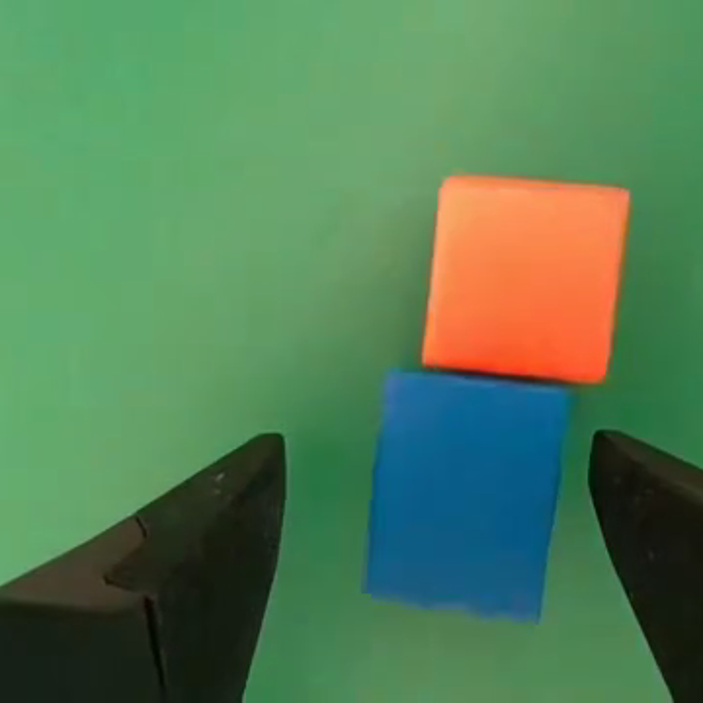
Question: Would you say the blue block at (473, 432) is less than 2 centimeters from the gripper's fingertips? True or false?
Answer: True.

